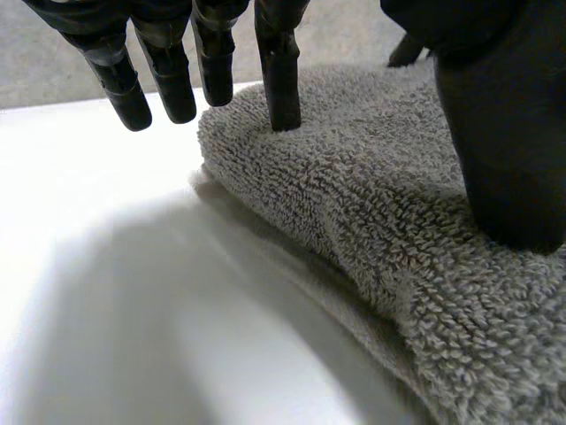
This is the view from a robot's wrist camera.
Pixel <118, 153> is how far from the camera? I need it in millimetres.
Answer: 402 mm
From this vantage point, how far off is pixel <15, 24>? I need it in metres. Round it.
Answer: 0.48 m
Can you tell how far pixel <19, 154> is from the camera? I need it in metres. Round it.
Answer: 0.39 m
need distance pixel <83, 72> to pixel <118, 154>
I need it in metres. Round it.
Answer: 0.25 m
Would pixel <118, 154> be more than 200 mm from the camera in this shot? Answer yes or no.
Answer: yes
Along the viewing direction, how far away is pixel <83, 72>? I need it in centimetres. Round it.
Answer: 55 cm
